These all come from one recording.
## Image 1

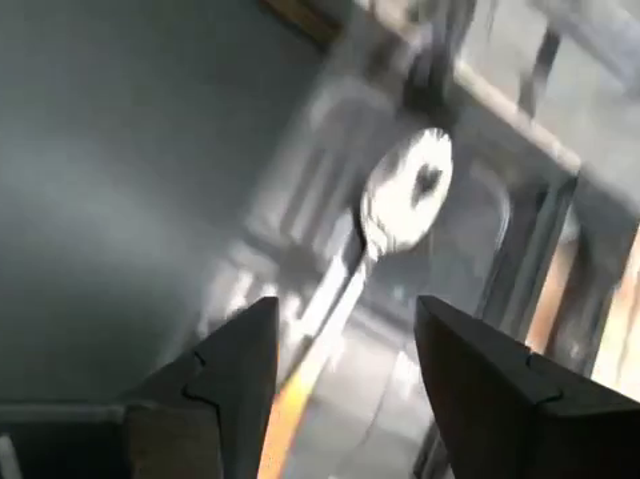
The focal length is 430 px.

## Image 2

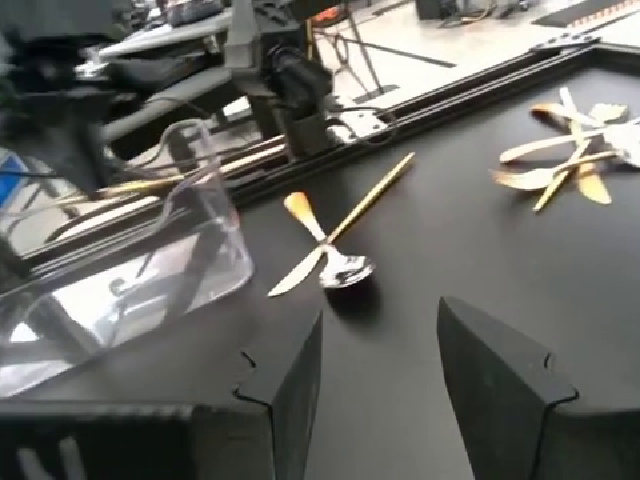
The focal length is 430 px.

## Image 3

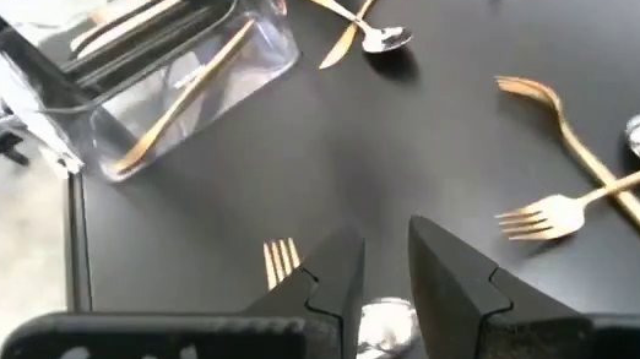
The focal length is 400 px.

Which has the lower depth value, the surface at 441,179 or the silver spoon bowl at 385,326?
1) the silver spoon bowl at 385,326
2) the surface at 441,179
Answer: 1
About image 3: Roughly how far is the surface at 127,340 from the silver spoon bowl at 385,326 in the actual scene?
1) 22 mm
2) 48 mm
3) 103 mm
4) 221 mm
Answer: 4
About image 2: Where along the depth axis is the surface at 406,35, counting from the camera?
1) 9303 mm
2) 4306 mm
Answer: 2
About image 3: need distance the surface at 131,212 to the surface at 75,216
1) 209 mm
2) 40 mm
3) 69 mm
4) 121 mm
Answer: 3
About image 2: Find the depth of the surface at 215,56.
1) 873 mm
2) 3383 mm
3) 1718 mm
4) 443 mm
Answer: 1
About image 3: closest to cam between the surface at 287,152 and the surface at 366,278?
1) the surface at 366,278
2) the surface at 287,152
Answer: 1
